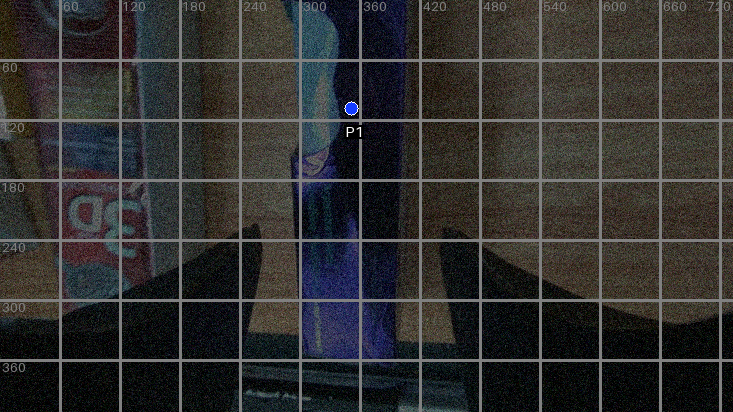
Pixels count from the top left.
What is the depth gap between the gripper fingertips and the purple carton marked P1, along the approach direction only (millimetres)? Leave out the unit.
23

